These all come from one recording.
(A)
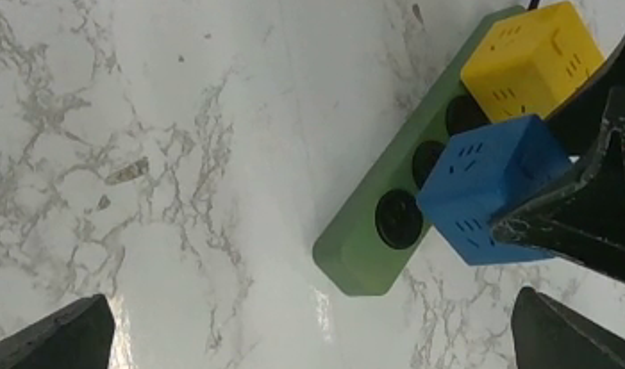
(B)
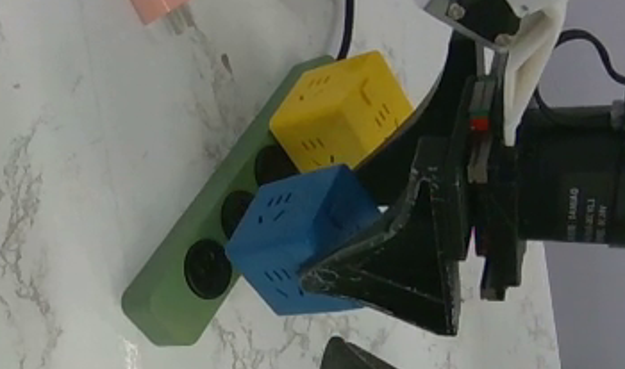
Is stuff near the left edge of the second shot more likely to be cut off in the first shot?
No.
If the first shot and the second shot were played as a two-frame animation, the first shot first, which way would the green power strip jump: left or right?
Left.
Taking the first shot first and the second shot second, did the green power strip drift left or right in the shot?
Left.
